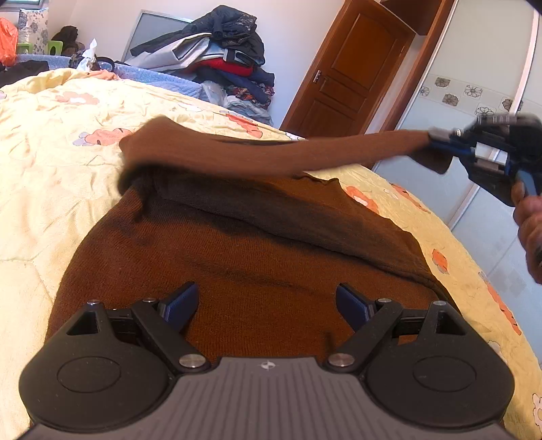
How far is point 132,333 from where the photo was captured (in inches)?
3.31

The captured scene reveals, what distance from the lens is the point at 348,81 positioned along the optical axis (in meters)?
2.21

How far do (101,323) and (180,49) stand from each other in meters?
1.88

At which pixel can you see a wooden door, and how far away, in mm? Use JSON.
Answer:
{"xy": [349, 71], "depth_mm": 2145}

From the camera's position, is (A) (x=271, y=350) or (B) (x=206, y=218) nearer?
(A) (x=271, y=350)

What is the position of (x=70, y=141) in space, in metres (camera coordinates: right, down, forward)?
(-0.228, -0.097, 0.218)

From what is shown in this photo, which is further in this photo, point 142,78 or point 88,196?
point 142,78

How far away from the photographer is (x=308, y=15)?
5.793 ft

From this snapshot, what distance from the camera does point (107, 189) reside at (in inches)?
7.48

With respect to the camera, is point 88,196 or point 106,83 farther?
point 106,83

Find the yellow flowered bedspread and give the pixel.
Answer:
[51,152]

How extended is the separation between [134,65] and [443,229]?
88.15 inches

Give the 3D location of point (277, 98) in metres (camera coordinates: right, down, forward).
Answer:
(0.104, -1.241, 2.260)

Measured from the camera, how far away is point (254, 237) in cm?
22.5

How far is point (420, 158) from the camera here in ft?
0.76

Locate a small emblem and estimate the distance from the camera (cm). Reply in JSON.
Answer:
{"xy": [267, 366], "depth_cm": 5.8}

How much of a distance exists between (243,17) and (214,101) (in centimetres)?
85.4

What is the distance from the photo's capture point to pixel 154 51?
4.722 ft

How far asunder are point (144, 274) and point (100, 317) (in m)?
0.07

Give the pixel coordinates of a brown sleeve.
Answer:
[288,150]

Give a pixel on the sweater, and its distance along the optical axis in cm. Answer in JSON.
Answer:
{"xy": [271, 270], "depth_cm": 19.8}

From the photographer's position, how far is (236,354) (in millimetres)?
131
